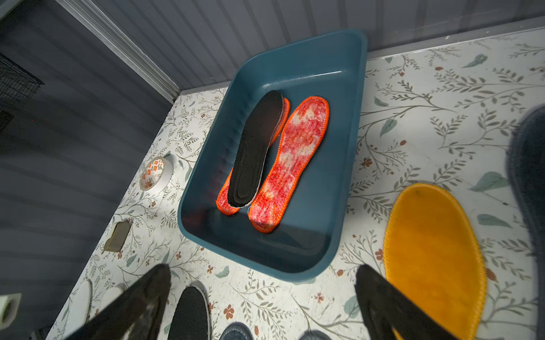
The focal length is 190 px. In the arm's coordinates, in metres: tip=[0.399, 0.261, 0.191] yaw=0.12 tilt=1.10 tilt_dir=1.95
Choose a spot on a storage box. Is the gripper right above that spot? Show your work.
Storage box: at (294, 67)
Going straight down, the gripper lands at: (332, 290)
Error right in the picture: about 0.001 m
Error up in the picture: about 0.346 m
Picture right, in the arm's axes = (cos(yaw), sin(yaw)) = (cos(0.12), sin(0.12)) = (0.993, 0.120)
Picture up, in the arm's axes = (-sin(yaw), cos(yaw)) = (-0.120, 0.993)
Move = error right * picture right + error up * picture up = 0.001 * (0.993, 0.120) + 0.346 * (-0.120, 0.993) = (-0.041, 0.344) m
Target = tip + move = (0.399, 0.261) + (-0.041, 0.344) = (0.358, 0.605) m
Length of the move = sqrt((-0.041)^2 + 0.344^2) = 0.346 m
Lined up (within 0.02 m)? 0.346 >= 0.02, so no
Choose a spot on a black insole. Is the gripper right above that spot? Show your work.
Black insole: at (256, 148)
Going straight down, the gripper lands at: (332, 290)
Error right in the picture: about -0.093 m
Error up in the picture: about 0.210 m
Picture right, in the arm's axes = (cos(yaw), sin(yaw)) = (cos(0.12), sin(0.12)) = (0.993, 0.120)
Picture up, in the arm's axes = (-sin(yaw), cos(yaw)) = (-0.120, 0.993)
Move = error right * picture right + error up * picture up = -0.093 * (0.993, 0.120) + 0.210 * (-0.120, 0.993) = (-0.118, 0.197) m
Target = tip + move = (0.399, 0.261) + (-0.118, 0.197) = (0.281, 0.458) m
Length of the move = sqrt((-0.118)^2 + 0.197^2) = 0.230 m
Lined up (within 0.02 m)? 0.230 >= 0.02, so no
